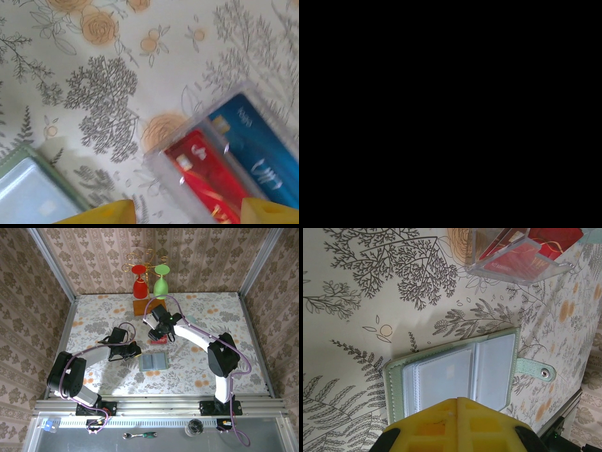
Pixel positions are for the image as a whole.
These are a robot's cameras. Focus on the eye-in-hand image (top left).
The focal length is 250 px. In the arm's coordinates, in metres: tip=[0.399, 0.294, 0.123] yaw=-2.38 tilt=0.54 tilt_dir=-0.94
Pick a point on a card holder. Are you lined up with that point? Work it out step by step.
Card holder: at (23, 200)
Where the gripper would land: (177, 174)
Gap right in the image: about -0.111 m
Gap up in the image: about -0.015 m
Image right, in the arm's axes = (cos(yaw), sin(yaw)) = (cos(-2.38), sin(-2.38)) = (-0.724, -0.690)
Image up, in the arm's axes = (-sin(yaw), cos(yaw)) = (0.690, -0.724)
Move = gap right * image right + gap up * image up = -0.111 * (-0.724, -0.690) + (-0.015) * (0.690, -0.724) = (0.070, 0.087) m
New position = tip + move = (0.399, 0.294) + (0.070, 0.087) = (0.469, 0.381) m
Length of the move = sqrt(0.070^2 + 0.087^2) = 0.112 m
Lined up (within 0.02 m)? 0.112 >= 0.02, so no
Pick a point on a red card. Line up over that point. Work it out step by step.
Red card: at (209, 189)
Where the gripper would land: (177, 174)
Gap right in the image: about 0.021 m
Gap up in the image: about -0.007 m
Image right, in the arm's axes = (cos(yaw), sin(yaw)) = (cos(-2.38), sin(-2.38)) = (-0.724, -0.690)
Image up, in the arm's axes = (-sin(yaw), cos(yaw)) = (0.690, -0.724)
Move = gap right * image right + gap up * image up = 0.021 * (-0.724, -0.690) + (-0.007) * (0.690, -0.724) = (-0.020, -0.009) m
New position = tip + move = (0.399, 0.294) + (-0.020, -0.009) = (0.379, 0.285) m
Length of the move = sqrt((-0.020)^2 + (-0.009)^2) = 0.022 m
Already lined up (within 0.02 m)? 0.022 >= 0.02, so no
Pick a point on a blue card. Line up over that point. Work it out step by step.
Blue card: at (267, 160)
Where the gripper would land: (177, 174)
Gap right in the image: about 0.053 m
Gap up in the image: about 0.013 m
Image right, in the arm's axes = (cos(yaw), sin(yaw)) = (cos(-2.38), sin(-2.38)) = (-0.724, -0.690)
Image up, in the arm's axes = (-sin(yaw), cos(yaw)) = (0.690, -0.724)
Move = gap right * image right + gap up * image up = 0.053 * (-0.724, -0.690) + 0.013 * (0.690, -0.724) = (-0.029, -0.046) m
New position = tip + move = (0.399, 0.294) + (-0.029, -0.046) = (0.370, 0.248) m
Length of the move = sqrt((-0.029)^2 + (-0.046)^2) = 0.054 m
Already lined up (within 0.02 m)? 0.054 >= 0.02, so no
